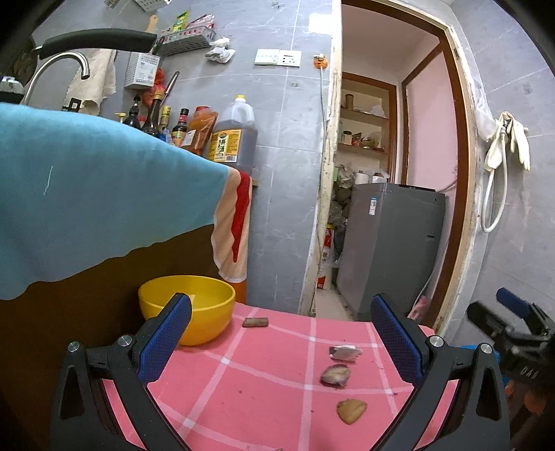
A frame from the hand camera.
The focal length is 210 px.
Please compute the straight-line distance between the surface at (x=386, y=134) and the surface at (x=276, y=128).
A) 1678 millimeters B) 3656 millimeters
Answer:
A) 1678 millimeters
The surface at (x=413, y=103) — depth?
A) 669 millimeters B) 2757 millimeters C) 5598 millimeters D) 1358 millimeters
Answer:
D) 1358 millimeters
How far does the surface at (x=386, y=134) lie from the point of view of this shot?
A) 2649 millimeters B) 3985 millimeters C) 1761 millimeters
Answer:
C) 1761 millimeters
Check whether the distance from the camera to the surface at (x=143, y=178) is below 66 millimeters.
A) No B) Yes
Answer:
A) No
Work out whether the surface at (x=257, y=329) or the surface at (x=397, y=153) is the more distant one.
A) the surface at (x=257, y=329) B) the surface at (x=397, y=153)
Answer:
B) the surface at (x=397, y=153)
